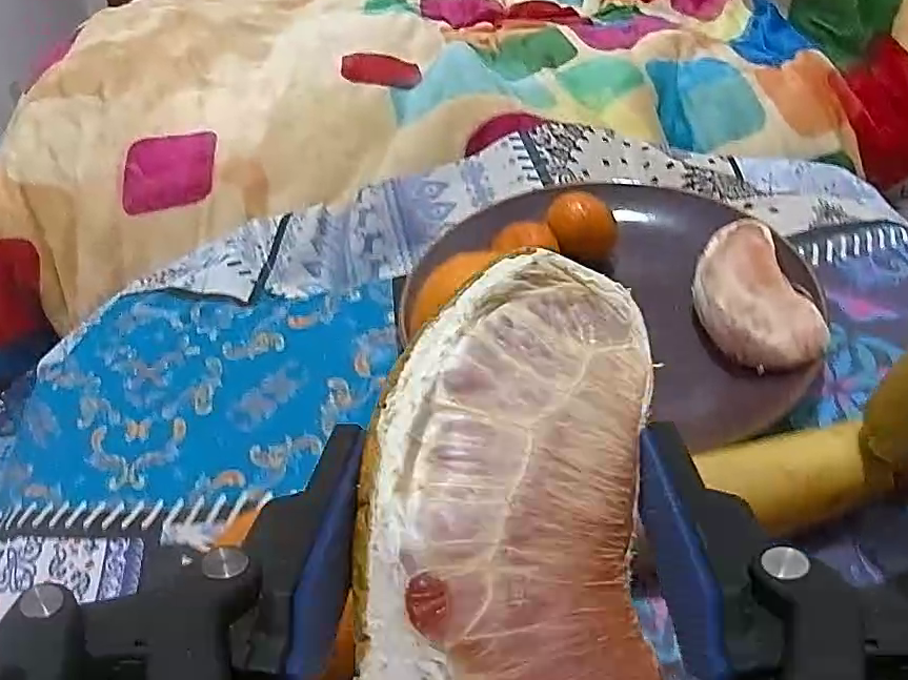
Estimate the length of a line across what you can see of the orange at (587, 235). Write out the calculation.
Actual size ≈ 3.9 cm
Endpoints: (566, 191), (600, 261)
Size in the image = √((600 - 566)² + (261 - 191)²) = 78 px
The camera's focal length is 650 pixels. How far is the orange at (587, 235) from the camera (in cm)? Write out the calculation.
Depth = focal length · actual size / size in the image = 650 · 3.9 / 78 = 32.5 cm
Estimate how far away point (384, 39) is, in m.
0.697
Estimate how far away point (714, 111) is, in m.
0.586
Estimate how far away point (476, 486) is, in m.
0.100
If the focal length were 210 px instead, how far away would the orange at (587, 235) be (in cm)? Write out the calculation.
Depth = focal length · actual size / size in the image = 210 · 3.9 / 78 = 10.5 cm
